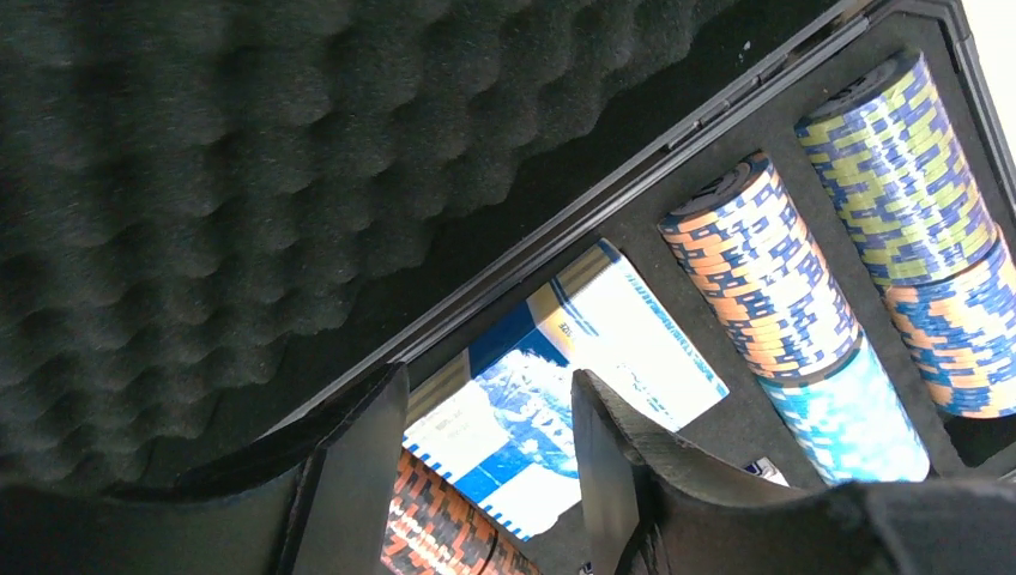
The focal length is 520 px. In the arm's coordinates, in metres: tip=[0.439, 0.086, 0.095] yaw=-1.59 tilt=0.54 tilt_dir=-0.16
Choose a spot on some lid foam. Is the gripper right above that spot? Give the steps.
Lid foam: pixel (240, 156)
Going straight down, the gripper lands at: (487, 363)
Error right in the picture ≈ -0.054 m
Error up in the picture ≈ 0.062 m
Picture right, in the arm's axes = (cos(yaw), sin(yaw)) = (cos(-1.59), sin(-1.59)) = (-0.019, -1.000)
Picture up, in the arm's axes = (-sin(yaw), cos(yaw)) = (1.000, -0.019)
Move = error right × picture right + error up × picture up = -0.054 × (-0.019, -1.000) + 0.062 × (1.000, -0.019) = (0.063, 0.053) m
New position = tip + move = (0.439, 0.086) + (0.063, 0.053) = (0.502, 0.139) m
Length of the move = √(0.063² + 0.053²) = 0.082 m
Lined up (within 0.02 m)? 0.082 ≥ 0.02, so no
